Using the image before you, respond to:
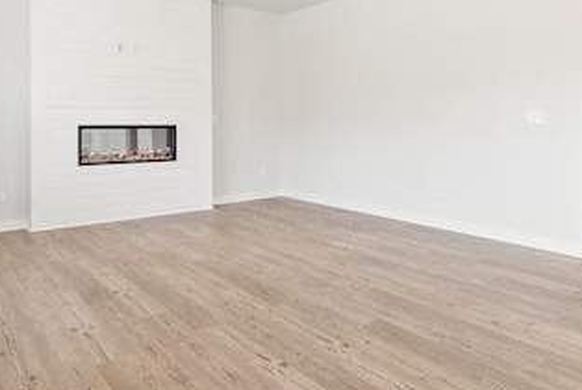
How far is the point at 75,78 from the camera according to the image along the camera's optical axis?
5516 mm

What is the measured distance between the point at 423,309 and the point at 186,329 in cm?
140

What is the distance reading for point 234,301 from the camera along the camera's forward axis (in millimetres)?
3331

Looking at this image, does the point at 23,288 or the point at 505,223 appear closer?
the point at 23,288

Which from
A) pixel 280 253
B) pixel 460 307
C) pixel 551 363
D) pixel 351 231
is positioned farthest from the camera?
pixel 351 231

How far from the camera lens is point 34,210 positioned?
5.44 metres

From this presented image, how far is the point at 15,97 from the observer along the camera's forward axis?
5428 mm

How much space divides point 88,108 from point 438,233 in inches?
160

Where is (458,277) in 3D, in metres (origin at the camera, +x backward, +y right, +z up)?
(-3.66, 1.25, -0.59)

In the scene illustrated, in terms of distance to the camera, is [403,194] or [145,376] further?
[403,194]

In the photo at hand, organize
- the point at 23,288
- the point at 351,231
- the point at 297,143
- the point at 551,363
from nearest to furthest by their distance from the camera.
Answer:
the point at 551,363, the point at 23,288, the point at 351,231, the point at 297,143

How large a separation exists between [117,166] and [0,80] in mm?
1474

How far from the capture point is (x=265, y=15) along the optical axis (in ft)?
23.6

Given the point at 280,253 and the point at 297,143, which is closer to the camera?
the point at 280,253

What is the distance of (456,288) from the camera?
343 cm

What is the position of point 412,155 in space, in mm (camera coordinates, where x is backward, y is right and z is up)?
(-5526, 1402, 473)

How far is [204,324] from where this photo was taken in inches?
118

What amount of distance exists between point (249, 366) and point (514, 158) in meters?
3.23

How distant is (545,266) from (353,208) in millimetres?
2888

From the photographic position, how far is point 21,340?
9.38 ft

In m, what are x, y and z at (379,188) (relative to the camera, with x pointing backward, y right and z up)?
(-6.04, 1.10, 0.11)

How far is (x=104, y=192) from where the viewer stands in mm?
5850

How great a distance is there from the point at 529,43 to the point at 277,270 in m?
2.98
